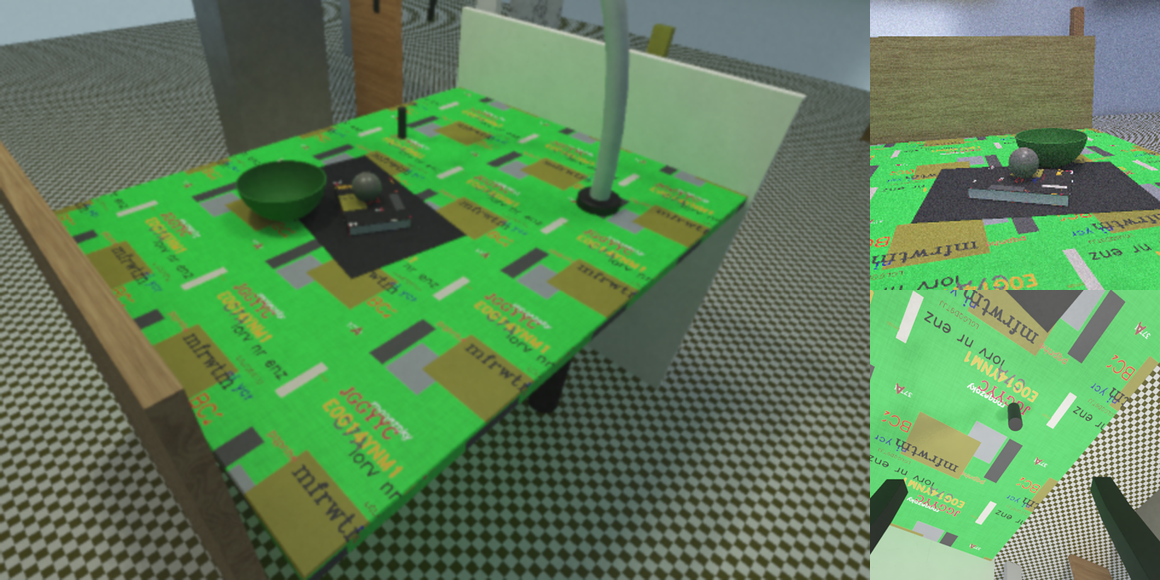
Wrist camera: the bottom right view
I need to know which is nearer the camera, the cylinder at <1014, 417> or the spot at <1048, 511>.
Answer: That would be the cylinder at <1014, 417>.
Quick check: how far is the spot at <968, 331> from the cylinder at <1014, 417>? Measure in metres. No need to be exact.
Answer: ~0.15m
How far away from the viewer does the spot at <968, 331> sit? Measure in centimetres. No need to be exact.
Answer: Approximately 35cm.
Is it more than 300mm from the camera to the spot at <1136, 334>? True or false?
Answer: True
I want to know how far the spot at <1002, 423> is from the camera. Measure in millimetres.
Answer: Looks like 424mm.
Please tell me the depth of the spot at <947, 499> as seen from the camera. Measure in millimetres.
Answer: 497mm from the camera.
